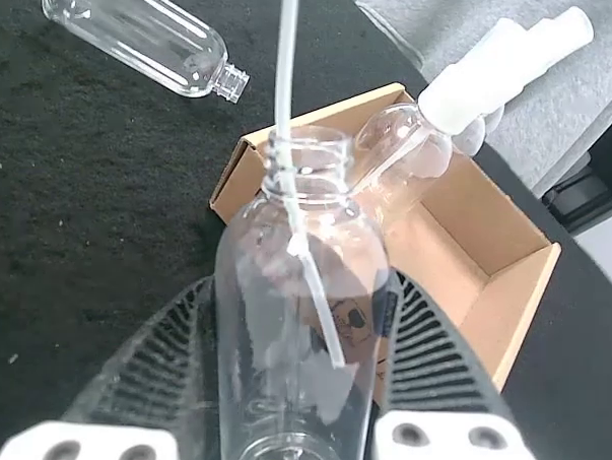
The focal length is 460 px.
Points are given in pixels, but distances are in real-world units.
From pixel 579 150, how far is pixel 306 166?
0.500 meters

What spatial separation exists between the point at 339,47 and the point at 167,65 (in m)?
0.177

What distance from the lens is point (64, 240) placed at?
0.189 m

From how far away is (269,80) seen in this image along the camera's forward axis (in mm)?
310

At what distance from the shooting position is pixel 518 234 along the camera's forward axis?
0.294 metres

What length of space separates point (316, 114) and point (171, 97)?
8.4 cm

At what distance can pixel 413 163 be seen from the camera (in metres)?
0.198

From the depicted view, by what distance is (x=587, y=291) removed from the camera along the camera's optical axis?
1.224 ft

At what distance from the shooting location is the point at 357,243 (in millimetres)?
121

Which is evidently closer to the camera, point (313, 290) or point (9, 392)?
point (313, 290)

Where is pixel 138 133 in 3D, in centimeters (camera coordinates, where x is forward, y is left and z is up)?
(23.4, 8.6, 4.9)

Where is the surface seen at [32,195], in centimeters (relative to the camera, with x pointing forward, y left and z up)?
(19.1, 11.4, 1.4)

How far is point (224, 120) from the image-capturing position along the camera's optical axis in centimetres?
26.9

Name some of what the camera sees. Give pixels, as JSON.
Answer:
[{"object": "clear bottle", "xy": [300, 278]}]

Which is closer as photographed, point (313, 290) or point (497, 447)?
point (497, 447)

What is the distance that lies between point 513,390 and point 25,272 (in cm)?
26.0

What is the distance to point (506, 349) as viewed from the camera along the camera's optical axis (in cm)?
21.0
